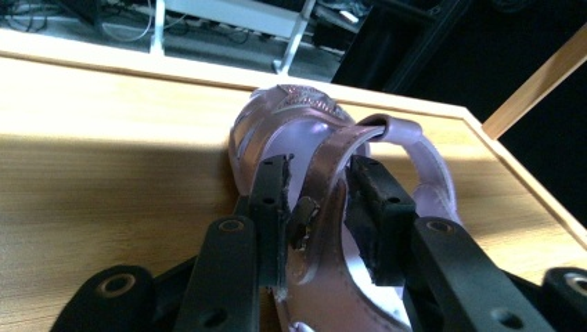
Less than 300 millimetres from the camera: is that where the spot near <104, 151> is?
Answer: yes
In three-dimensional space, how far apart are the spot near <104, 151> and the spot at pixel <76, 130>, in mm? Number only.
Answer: 18
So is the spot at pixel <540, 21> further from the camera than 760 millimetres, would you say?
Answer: yes
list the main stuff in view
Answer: Shiny purple-pink shoe, black gripper fingers, wooden surface with raised edges, pale metal frame, cables
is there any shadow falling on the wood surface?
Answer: Yes, a broad one across it.
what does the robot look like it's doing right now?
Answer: The gripper seems to be picking up or placing a shoe by its strap.
